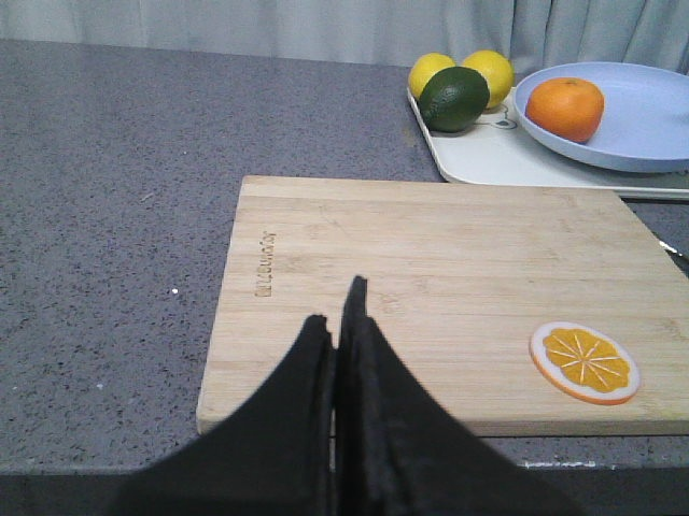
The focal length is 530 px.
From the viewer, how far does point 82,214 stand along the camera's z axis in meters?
0.412

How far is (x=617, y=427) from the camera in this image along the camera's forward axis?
277 millimetres

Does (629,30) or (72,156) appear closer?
(72,156)

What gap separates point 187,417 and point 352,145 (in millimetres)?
349

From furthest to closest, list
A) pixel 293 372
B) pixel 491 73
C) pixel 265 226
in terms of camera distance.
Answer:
1. pixel 491 73
2. pixel 265 226
3. pixel 293 372

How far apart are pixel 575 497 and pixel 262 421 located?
0.862 feet

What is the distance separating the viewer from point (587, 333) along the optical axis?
1.041 feet

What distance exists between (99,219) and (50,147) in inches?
5.67

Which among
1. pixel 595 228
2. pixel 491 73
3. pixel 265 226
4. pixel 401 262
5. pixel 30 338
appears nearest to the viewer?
pixel 30 338

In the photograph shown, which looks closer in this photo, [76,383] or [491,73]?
[76,383]

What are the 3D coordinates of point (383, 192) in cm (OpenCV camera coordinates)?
(3.2, -3.5, 44.2)

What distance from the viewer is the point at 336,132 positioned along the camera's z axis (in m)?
0.578

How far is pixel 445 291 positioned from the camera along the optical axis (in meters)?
0.343

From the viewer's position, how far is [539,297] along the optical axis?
0.347 meters

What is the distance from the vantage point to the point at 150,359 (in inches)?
11.81

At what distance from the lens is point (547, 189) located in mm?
470

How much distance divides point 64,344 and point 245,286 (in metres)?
0.107

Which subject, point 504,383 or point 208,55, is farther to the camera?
point 208,55

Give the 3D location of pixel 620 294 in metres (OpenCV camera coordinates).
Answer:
(0.184, 0.040, 0.356)

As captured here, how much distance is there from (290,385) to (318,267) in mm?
267

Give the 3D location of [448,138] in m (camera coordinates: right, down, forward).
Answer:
(0.114, -0.106, 0.583)

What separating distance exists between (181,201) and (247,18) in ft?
1.347

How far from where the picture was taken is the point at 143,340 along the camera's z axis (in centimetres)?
31.2
